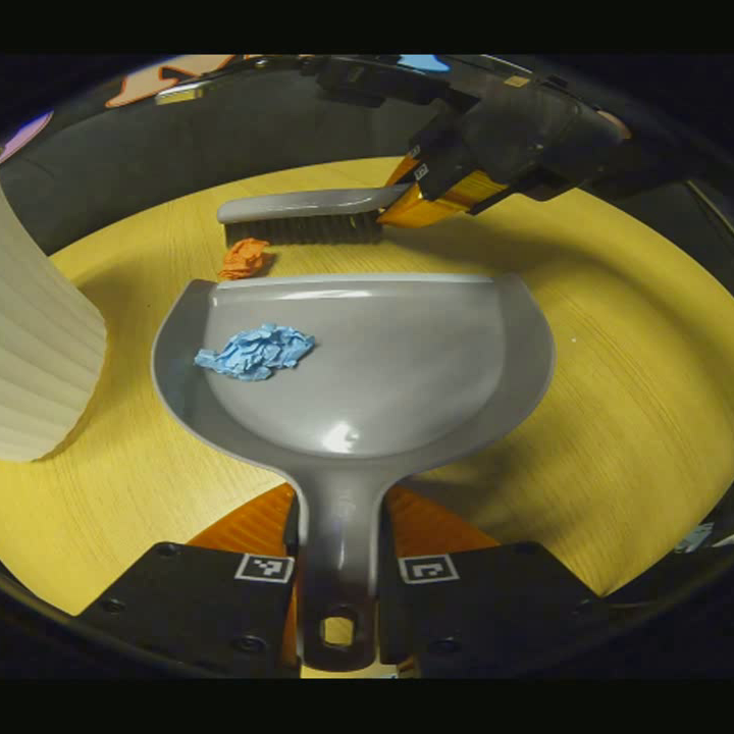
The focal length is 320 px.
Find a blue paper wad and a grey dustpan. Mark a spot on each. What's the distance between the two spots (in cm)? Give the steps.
Blue paper wad: pixel (254, 352), depth ≈ 18.3 cm
Grey dustpan: pixel (368, 377), depth ≈ 18.3 cm
Gap in the image plane ≈ 6.9 cm
Depth gap = 18.3 - 18.3 = 0.0 cm
Distance = √(gap in the image plane² + depth gap²) = √(6.9² + 0.0²) = 6.9 cm
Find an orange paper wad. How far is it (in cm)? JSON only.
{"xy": [244, 258], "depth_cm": 22.9}
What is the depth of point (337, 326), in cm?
20.1
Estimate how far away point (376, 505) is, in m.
0.110
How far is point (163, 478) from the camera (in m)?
0.160
